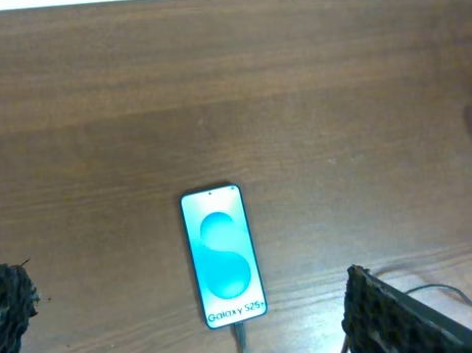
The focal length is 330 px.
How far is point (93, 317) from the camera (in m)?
0.365
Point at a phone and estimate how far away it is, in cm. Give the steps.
Position in the image: (231, 291)
Edges: (209, 189), (237, 320)
Size in pixels = √((237 − 209)² + (320 − 189)²) = 134 px
Actual size ≈ 15.6 cm
Depth = focal length × actual size / size in pixels = 330 × 15.6 / 134 = 38.4 cm
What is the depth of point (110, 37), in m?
0.406
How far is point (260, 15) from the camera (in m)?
0.446
